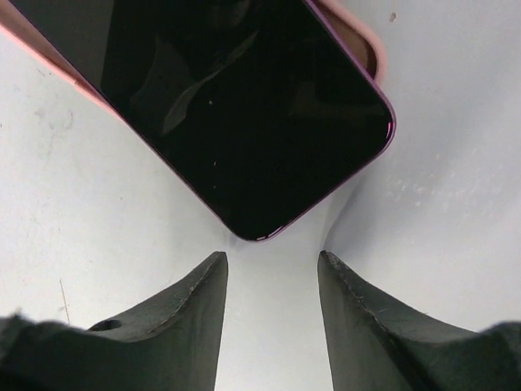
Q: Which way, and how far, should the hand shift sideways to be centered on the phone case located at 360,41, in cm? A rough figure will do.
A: 3 right
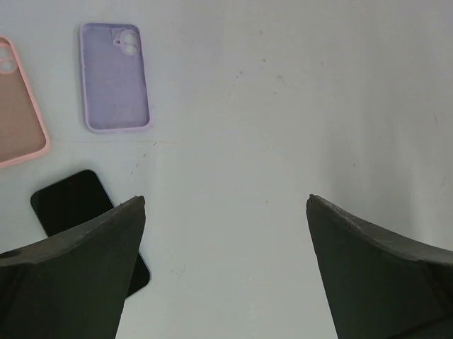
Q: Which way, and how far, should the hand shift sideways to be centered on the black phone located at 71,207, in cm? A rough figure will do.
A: 17 left
